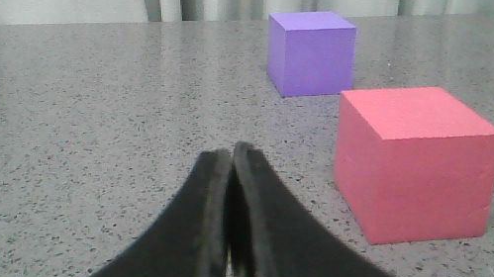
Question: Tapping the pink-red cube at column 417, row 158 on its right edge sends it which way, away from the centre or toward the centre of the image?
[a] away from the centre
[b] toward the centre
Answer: b

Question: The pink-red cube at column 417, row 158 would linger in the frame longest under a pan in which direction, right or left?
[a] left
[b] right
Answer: b

